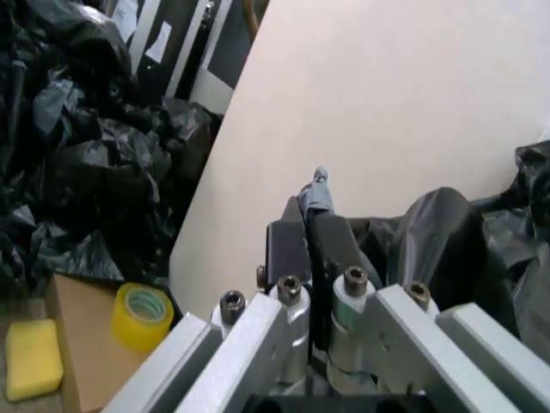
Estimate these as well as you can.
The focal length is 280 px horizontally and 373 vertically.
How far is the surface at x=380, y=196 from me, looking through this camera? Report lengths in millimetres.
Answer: 449 mm
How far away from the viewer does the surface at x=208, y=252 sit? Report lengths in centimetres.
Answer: 66.9 cm
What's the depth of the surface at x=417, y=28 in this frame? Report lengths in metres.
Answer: 0.455 m
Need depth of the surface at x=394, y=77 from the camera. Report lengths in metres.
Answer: 0.466 m
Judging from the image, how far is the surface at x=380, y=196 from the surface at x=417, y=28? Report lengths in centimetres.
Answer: 21.7 cm
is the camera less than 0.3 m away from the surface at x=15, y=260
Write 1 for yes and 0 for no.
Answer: 0
